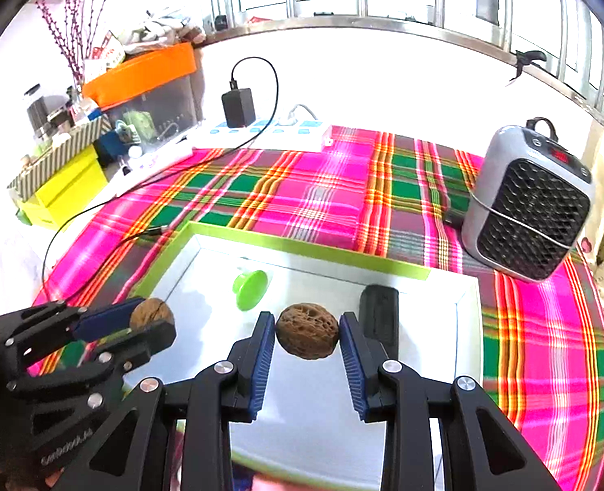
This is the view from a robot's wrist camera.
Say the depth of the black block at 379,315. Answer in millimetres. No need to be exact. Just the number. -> 150
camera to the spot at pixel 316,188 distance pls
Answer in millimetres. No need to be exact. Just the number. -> 283
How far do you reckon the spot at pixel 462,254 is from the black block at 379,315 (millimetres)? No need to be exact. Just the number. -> 119
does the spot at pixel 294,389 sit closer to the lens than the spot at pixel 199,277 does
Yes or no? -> yes
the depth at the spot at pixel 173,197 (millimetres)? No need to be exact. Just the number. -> 299
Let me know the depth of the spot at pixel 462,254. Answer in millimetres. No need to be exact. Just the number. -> 202
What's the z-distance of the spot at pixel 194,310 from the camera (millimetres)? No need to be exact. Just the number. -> 183
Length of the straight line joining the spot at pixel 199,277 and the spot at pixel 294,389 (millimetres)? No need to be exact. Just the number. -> 124
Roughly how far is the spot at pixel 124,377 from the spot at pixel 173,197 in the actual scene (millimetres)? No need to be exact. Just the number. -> 232
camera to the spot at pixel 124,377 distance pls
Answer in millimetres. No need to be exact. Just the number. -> 141
